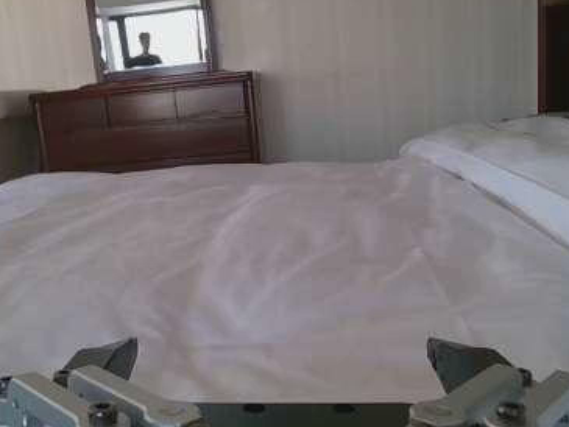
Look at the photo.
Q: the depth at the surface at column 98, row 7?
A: 3.41 metres.
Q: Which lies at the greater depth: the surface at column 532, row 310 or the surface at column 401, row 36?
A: The surface at column 401, row 36.
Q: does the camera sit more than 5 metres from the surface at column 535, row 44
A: No.
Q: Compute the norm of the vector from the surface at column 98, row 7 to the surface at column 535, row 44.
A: 2.45 metres.
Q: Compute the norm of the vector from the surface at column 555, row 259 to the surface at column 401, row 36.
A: 3.01 metres.
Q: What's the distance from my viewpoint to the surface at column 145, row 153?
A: 3.12 metres.
